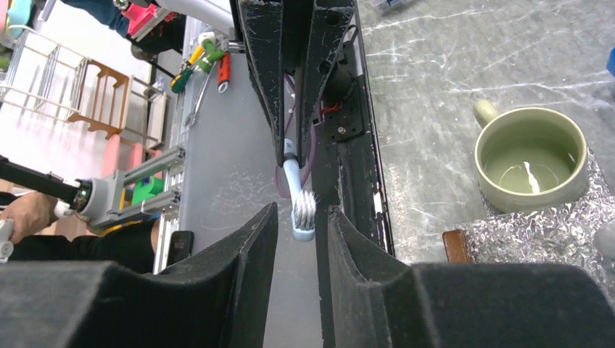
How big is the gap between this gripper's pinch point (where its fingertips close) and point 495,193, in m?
0.26

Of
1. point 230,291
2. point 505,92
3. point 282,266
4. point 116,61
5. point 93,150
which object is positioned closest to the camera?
point 230,291

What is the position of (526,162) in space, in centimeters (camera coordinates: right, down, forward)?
(25.6, -1.2, 37.3)

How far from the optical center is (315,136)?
22.44 inches

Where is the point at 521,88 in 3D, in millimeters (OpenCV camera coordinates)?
(269, -109, 403)

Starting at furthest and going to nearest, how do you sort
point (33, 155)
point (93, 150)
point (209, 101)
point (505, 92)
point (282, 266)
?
point (93, 150) > point (33, 155) > point (209, 101) > point (282, 266) > point (505, 92)

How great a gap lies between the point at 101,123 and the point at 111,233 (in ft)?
5.51

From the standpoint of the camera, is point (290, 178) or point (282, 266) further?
point (282, 266)

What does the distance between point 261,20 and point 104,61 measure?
2.94m

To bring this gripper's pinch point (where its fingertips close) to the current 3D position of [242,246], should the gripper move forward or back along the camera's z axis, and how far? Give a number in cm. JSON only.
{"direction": "back", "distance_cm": 5.7}

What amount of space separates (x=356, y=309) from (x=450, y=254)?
1.016ft

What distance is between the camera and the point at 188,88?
90.3 centimetres

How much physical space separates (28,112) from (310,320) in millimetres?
2510

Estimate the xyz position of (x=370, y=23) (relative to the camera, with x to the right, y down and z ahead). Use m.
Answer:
(0.106, -0.278, 0.585)

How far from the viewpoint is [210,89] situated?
2.717 ft

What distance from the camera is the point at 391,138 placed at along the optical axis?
0.49 m

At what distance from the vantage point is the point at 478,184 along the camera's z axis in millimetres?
400

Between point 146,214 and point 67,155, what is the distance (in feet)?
6.17

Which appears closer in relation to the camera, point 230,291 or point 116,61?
point 230,291

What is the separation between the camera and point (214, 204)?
679 mm

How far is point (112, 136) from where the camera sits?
2392 mm

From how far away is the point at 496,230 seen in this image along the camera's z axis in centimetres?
31.4

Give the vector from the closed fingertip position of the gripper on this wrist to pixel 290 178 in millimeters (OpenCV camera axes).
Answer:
(-9, -15, 53)

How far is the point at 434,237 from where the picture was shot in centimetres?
40.9

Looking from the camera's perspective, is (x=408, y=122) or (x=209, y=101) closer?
(x=408, y=122)

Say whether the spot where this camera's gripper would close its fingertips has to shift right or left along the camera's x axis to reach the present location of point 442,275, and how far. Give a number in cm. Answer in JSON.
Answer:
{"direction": "right", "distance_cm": 1.9}

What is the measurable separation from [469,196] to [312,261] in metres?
0.25
